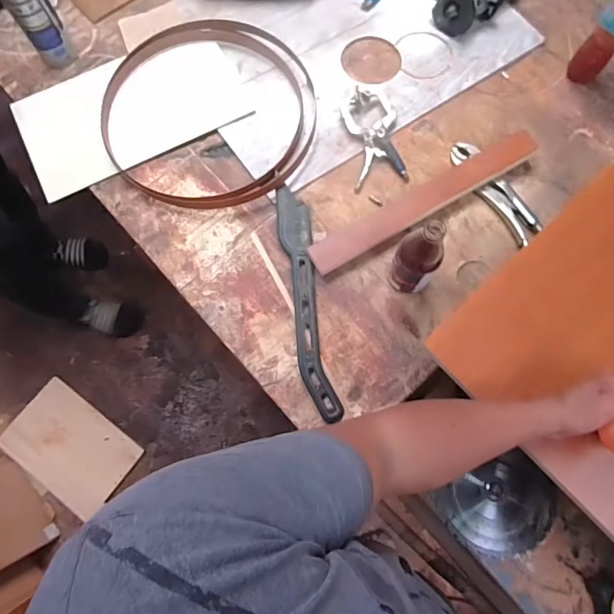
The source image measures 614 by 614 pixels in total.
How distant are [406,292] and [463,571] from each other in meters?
1.026

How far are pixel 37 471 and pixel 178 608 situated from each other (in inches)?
56.19

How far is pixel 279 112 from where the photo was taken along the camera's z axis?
77.3 centimetres

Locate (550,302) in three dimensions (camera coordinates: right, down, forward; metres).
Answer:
(0.332, -0.006, 0.594)

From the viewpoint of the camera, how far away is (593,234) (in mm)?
636

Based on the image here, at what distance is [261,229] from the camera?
0.714m

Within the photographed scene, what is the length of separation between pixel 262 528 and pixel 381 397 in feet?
1.413

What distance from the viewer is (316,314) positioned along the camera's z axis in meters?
0.666

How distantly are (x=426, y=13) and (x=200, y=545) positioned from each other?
96.2cm

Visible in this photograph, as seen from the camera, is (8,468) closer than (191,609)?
No

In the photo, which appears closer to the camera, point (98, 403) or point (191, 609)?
point (191, 609)

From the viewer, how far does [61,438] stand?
1.365m

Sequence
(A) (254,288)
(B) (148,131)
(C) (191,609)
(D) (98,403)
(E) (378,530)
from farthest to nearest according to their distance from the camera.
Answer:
1. (D) (98,403)
2. (E) (378,530)
3. (B) (148,131)
4. (A) (254,288)
5. (C) (191,609)

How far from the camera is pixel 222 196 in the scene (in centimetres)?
73.2

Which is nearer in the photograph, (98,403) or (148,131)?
(148,131)

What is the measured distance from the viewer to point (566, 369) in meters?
0.572

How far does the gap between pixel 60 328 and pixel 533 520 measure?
1483mm

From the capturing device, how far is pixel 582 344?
578 millimetres

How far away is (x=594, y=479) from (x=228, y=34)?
916mm

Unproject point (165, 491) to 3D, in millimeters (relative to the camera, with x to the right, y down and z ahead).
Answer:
(-73, 96, 225)

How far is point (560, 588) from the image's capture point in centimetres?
81.8

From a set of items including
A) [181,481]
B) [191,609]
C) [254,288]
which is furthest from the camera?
[254,288]

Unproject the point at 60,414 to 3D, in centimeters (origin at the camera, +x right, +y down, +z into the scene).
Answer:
(-78.4, 34.2, 138.7)
